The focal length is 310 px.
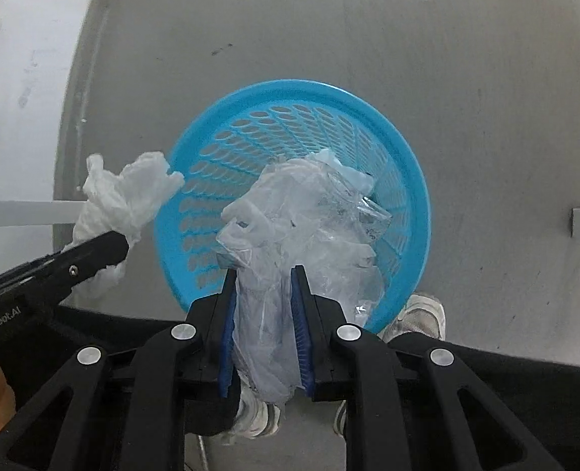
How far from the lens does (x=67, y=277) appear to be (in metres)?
0.116

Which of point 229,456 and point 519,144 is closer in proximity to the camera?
point 519,144

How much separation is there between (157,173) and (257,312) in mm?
102

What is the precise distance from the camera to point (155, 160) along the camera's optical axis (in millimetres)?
163

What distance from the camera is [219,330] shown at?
8.4 centimetres

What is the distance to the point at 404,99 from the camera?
0.424 m

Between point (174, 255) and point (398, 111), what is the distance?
0.377 metres

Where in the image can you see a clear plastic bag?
[307, 214]

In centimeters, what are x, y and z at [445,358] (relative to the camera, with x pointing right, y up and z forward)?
(4.1, -3.3, 6.9)

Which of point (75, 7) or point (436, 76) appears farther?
point (75, 7)

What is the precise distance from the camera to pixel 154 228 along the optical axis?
298mm

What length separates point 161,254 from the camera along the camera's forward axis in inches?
11.64

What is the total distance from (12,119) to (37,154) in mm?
121

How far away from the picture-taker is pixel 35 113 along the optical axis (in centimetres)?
54.5

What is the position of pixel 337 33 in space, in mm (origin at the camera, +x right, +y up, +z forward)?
(88, 339, 442)

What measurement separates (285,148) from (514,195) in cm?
35.5

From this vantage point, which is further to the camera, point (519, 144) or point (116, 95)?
point (116, 95)

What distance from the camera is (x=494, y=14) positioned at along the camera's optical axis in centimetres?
34.5
